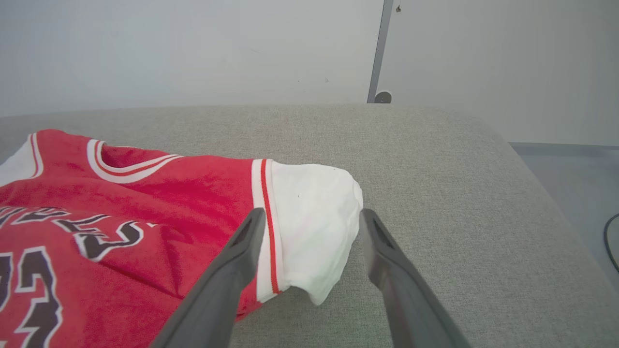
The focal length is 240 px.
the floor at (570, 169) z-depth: 74.1 cm
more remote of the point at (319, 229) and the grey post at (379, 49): The grey post at (379, 49)
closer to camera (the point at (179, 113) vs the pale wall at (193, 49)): The point at (179, 113)
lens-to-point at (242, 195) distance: 19.5 cm
